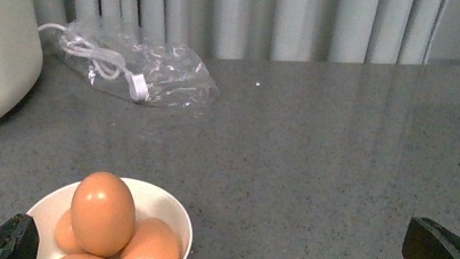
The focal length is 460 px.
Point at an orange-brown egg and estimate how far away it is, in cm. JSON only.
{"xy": [103, 204], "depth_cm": 28.6}
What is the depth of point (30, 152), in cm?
47.2
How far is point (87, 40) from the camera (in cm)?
66.7
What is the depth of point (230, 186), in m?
0.42
